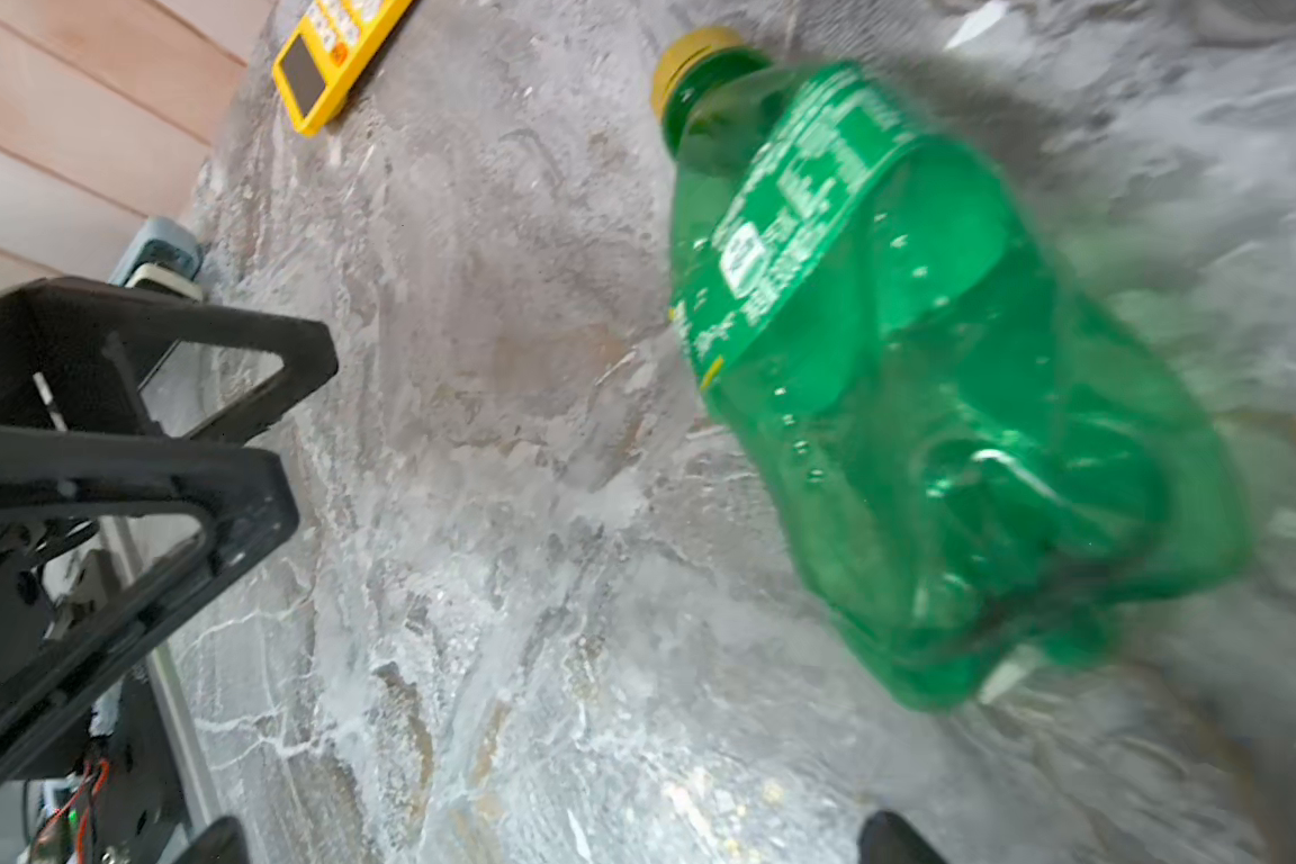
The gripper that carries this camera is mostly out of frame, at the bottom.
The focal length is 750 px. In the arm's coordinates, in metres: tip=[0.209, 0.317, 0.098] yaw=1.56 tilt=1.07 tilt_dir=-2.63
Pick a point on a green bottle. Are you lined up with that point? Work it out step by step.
Green bottle: pixel (990, 460)
Going straight down, the gripper lands at: (825, 822)
Offset right in the image ≈ 0.050 m
Offset up in the image ≈ 0.049 m
Image right, in the arm's axes = (cos(yaw), sin(yaw)) = (cos(1.56), sin(1.56)) = (0.011, 1.000)
Image up, in the arm's axes = (-sin(yaw), cos(yaw)) = (-1.000, 0.011)
Move = offset right × image right + offset up × image up = 0.050 × (0.011, 1.000) + 0.049 × (-1.000, 0.011) = (-0.048, 0.051) m
New position = tip + move = (0.209, 0.317) + (-0.048, 0.051) = (0.161, 0.368) m
Distance to move = √((-0.048)² + 0.051²) = 0.070 m
Lined up (within 0.02 m)? 0.070 ≥ 0.02, so no
